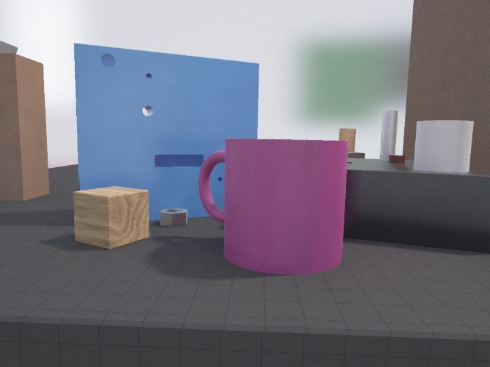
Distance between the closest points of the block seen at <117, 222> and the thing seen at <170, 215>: 3.8 cm
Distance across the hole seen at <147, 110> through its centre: 1.0 cm
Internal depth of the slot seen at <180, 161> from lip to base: 1.3 cm
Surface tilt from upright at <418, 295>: 90°
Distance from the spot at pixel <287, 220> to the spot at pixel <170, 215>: 15.7 cm
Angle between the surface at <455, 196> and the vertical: 0°
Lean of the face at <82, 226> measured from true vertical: 0°
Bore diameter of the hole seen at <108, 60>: 1.3 cm
